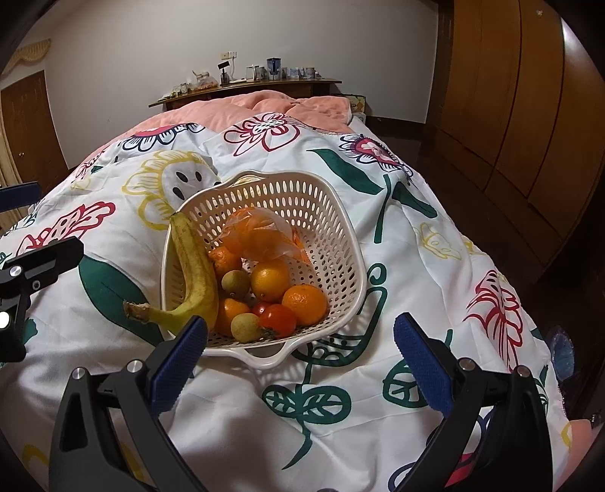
Seen from the camera, the surface at (148, 260) lies at a depth of 16.8 centimetres.
Measured in 3D, the distance from the surface at (388, 101) to the surface at (426, 220) is 303.7 centimetres.
The surface at (426, 220) has a depth from the camera of 32.1 centimetres.
Straight-line distance, the surface at (307, 340) to the surface at (472, 155): 199.9 centimetres.
The z-distance from the camera to the surface at (138, 212) is 18.6 centimetres.
